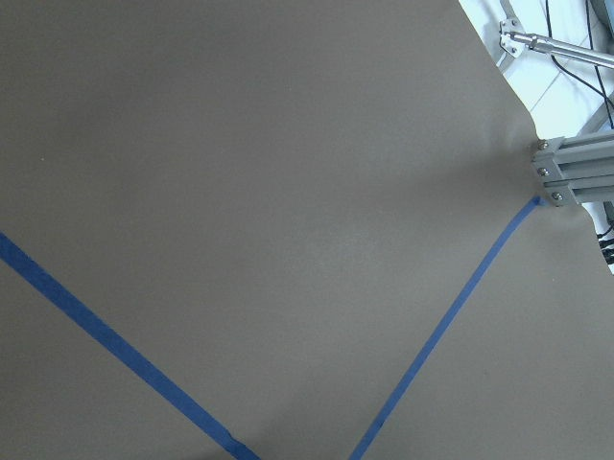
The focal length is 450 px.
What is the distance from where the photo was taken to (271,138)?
317 millimetres

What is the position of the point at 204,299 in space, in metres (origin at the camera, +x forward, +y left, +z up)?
(0.294, 0.068, -0.045)

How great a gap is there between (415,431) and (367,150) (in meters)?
0.239

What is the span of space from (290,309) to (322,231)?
0.206ft

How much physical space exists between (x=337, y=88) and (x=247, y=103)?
0.075 m

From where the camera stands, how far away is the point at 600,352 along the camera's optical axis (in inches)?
19.78

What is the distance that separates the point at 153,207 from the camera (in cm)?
28.0

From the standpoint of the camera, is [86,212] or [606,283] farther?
[606,283]

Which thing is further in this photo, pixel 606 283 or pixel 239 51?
pixel 606 283

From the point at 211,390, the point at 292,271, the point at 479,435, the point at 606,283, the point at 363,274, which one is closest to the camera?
the point at 211,390

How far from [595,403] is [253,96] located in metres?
0.499

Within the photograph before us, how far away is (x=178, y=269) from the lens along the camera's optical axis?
0.287 meters

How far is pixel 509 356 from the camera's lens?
0.432 m

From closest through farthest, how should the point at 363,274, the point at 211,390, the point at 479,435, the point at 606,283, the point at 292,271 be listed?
1. the point at 211,390
2. the point at 292,271
3. the point at 363,274
4. the point at 479,435
5. the point at 606,283

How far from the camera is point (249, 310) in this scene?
0.309 m

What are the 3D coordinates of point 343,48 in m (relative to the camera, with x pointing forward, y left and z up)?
(0.346, -0.029, 0.143)

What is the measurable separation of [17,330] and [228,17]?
234 millimetres

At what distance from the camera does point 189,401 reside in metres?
0.289

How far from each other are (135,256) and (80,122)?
3.36 inches

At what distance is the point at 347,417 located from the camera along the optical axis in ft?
1.134

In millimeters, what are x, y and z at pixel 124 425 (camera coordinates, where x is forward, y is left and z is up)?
(271, 111, -118)

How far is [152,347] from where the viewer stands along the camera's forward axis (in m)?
0.279

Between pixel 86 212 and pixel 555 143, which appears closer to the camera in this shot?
pixel 86 212
